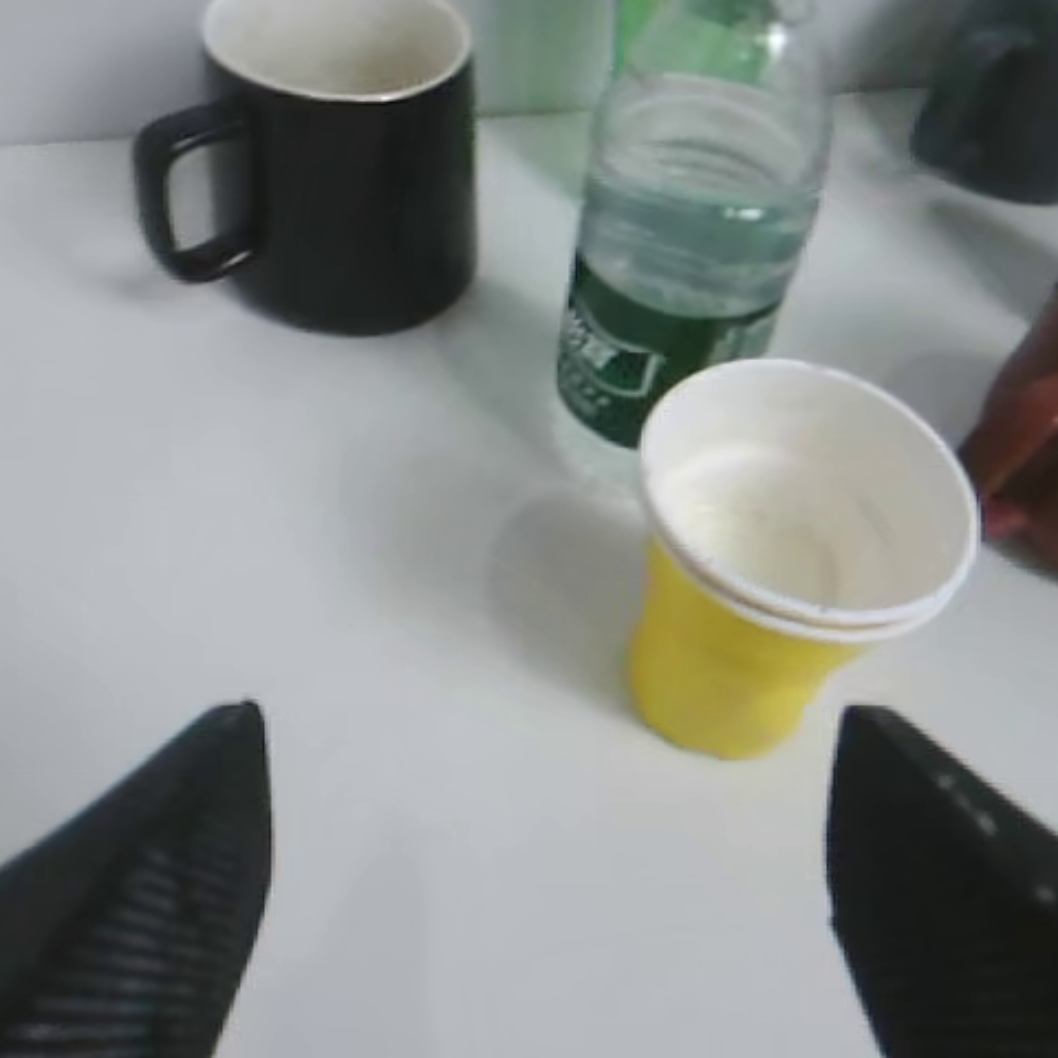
The span of the yellow cup from edge to edge is 6.4 centimeters.
Looking through the camera, the yellow cup is about 26.0 centimeters away.
